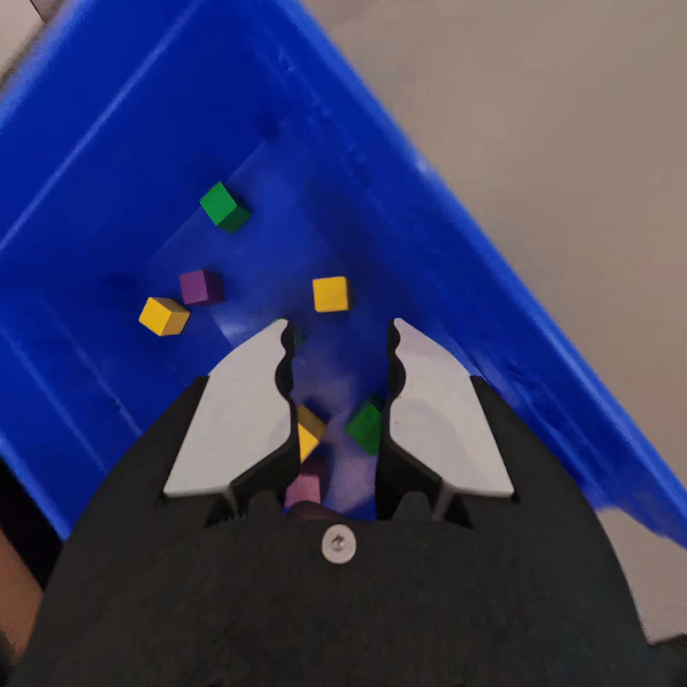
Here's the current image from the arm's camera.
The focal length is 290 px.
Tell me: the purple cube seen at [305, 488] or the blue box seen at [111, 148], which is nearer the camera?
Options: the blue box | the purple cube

the blue box

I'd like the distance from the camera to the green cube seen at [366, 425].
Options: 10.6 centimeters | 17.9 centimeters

17.9 centimeters

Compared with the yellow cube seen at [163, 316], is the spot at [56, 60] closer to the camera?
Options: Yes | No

Yes

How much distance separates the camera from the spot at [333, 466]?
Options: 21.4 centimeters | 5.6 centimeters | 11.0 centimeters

21.4 centimeters

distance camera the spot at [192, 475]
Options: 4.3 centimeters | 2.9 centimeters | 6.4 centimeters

6.4 centimeters

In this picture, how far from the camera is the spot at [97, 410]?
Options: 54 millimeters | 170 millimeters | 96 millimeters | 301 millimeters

170 millimeters

